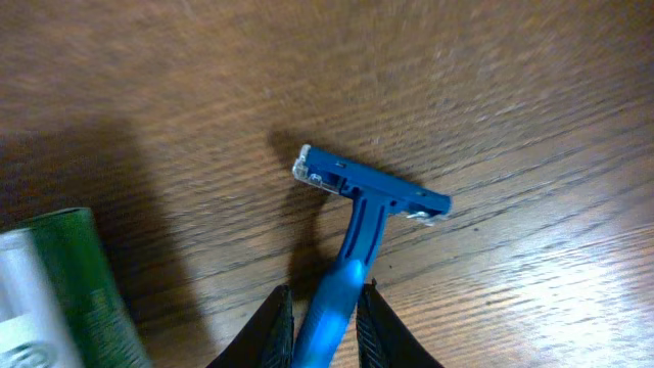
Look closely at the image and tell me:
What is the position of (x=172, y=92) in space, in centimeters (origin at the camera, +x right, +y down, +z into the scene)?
(-4.2, -2.5, 9.0)

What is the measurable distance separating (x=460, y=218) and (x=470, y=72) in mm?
42

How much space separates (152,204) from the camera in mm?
95

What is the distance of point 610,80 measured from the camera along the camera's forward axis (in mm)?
94

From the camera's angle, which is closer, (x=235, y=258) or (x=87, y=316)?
(x=87, y=316)

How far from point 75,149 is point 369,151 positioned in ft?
0.270

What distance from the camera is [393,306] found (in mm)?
104

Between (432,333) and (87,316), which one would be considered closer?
(87,316)

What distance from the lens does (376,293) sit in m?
0.086

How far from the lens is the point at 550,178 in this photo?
98mm

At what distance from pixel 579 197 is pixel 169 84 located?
0.407 feet

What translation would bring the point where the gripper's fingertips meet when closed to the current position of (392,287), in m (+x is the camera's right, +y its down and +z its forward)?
(0.021, -0.002, 0.007)

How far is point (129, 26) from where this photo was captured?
0.087 m

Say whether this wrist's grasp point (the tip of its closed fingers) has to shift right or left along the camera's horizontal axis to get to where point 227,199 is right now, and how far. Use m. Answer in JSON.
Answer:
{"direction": "left", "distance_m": 0.028}

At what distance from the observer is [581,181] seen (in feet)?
0.324

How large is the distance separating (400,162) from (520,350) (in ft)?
0.248

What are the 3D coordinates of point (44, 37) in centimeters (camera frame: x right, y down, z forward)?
(-7.5, -3.9, 8.6)

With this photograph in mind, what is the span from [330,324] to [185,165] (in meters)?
0.059

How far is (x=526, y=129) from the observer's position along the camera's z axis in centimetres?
9.6

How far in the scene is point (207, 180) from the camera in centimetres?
9.5

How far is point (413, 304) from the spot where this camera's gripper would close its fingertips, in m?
0.029

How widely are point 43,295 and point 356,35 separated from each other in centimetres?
9.5

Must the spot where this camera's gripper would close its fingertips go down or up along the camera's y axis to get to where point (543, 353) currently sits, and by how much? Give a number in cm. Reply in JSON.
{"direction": "down", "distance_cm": 2.2}

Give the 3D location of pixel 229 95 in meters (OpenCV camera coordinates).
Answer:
(-0.027, -0.024, 0.091)
